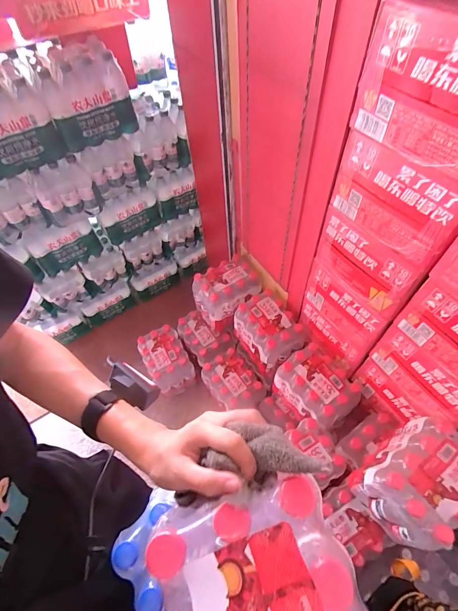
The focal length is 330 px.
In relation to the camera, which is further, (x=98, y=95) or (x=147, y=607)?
(x=98, y=95)

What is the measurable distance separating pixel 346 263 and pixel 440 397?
39.3 centimetres

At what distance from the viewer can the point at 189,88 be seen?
122.9cm

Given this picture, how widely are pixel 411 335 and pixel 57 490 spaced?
0.754 metres

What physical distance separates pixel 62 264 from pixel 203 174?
0.715 metres

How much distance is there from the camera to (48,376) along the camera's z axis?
1.313ft

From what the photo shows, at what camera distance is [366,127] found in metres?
0.586

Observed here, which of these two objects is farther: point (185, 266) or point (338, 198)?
point (185, 266)

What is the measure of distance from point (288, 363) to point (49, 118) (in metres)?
1.039

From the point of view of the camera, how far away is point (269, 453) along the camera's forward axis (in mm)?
290

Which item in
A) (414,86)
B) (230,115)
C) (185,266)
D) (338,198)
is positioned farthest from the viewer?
(185,266)

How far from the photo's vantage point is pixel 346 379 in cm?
106.6

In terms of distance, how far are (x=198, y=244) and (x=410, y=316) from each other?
117.8 centimetres

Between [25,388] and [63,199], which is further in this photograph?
[63,199]

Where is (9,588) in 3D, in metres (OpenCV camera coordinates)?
(-0.220, 0.283, 0.326)

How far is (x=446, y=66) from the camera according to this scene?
0.438 meters

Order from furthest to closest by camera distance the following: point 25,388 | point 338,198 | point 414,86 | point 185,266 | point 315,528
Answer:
point 185,266 > point 338,198 > point 414,86 > point 25,388 > point 315,528

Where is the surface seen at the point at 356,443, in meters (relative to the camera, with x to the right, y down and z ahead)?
(0.370, 0.401, 0.944)

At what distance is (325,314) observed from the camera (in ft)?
3.382

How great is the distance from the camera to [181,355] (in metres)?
1.406

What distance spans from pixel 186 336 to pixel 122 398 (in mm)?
1027

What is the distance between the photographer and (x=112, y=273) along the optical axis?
1.494 meters

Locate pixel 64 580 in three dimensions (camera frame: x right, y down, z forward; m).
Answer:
(-0.193, 0.323, 0.383)
